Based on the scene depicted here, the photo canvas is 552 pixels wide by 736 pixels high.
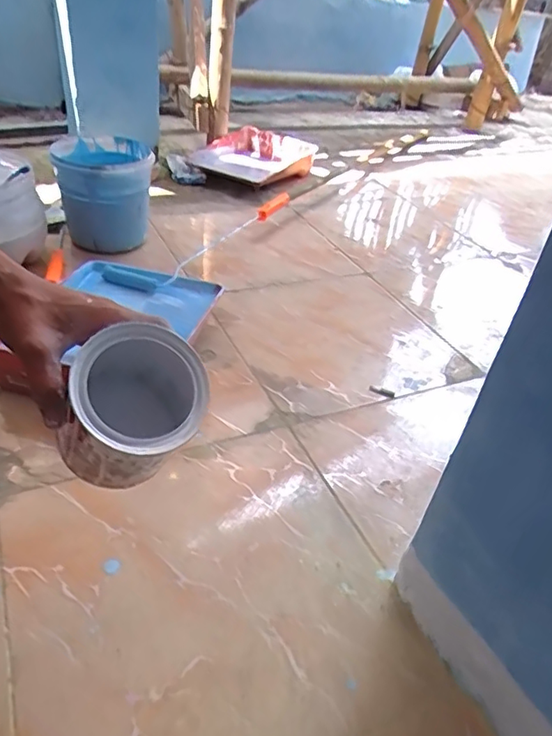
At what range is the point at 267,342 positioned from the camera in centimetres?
99.3

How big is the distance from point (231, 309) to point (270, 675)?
70.6 centimetres

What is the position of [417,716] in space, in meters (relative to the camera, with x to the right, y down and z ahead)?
(0.137, 0.336, 0.530)

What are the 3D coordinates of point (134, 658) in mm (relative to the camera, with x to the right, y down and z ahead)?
(-138, 285, 538)

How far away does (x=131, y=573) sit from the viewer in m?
0.62

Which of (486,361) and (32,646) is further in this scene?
(486,361)

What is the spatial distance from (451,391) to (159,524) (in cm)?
53.7

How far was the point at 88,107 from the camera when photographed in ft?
4.91

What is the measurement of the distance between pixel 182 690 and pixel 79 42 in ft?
5.00

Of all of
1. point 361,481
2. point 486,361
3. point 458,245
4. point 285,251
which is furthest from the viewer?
point 458,245

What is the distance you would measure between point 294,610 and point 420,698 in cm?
14.9

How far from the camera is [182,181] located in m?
1.67

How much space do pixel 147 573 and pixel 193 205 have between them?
1100 mm

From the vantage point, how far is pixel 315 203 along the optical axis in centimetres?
170.3

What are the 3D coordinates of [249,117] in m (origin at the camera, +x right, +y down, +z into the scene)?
(-0.128, -1.226, 2.690)

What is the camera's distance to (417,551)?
1.904ft

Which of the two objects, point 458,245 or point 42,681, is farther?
point 458,245

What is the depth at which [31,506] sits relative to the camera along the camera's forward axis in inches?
26.49

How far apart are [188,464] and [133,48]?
1264mm

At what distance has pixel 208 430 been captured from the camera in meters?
0.82

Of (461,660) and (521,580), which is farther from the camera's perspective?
(461,660)

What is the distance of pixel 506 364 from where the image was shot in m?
0.45

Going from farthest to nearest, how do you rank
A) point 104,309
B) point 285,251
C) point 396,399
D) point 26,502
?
point 285,251, point 396,399, point 26,502, point 104,309
